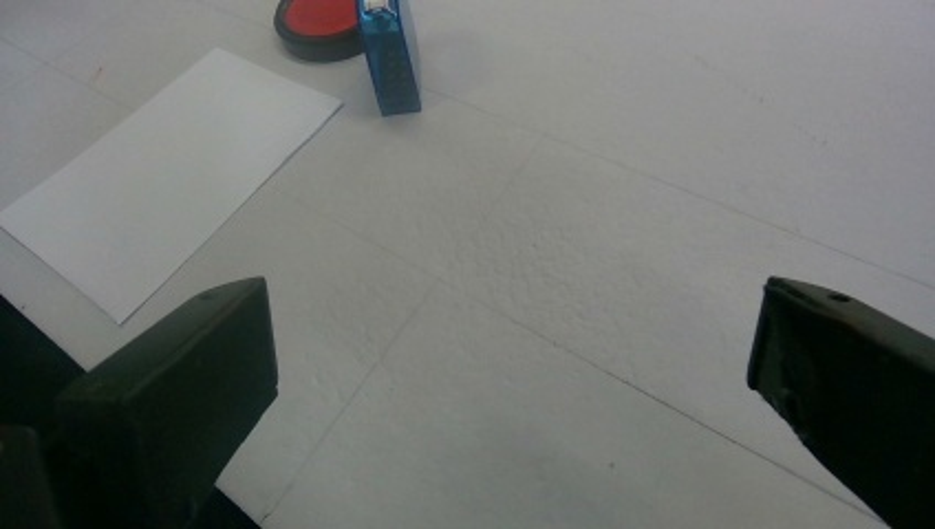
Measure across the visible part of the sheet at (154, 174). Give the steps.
Physical size ≈ 14.9 cm
Opposite edges: (57, 273), (261, 68)
Apparent size = √((261 − 57)² + (273 − 68)²) = 289 px
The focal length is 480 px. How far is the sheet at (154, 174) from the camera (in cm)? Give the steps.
Depth = focal length × physical size ÷ apparent size = 480 × 14.9 ÷ 289 = 24.7 cm
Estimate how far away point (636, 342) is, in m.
0.179
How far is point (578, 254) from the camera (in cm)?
20.0
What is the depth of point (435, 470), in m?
0.165
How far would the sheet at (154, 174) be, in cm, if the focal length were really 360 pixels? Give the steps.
Depth = focal length × physical size ÷ apparent size = 360 × 14.9 ÷ 289 = 18.6 cm
